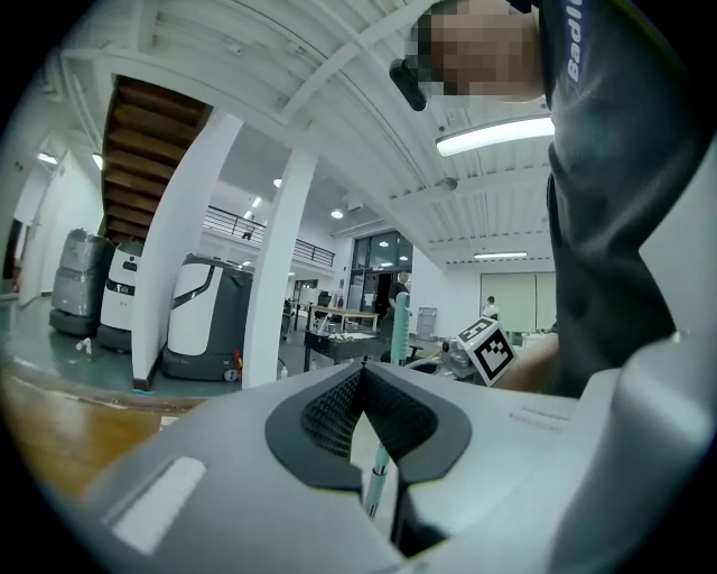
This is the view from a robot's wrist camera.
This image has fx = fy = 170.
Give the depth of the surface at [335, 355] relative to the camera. Estimated at 121.8 centimetres.
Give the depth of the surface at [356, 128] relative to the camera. Estimated at 139.5 centimetres.
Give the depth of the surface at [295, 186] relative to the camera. Estimated at 125.6 centimetres.
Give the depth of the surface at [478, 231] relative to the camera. Estimated at 299.0 centimetres.
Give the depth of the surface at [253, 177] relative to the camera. Estimated at 438.9 centimetres.
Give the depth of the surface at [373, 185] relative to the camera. Estimated at 216.9 centimetres.
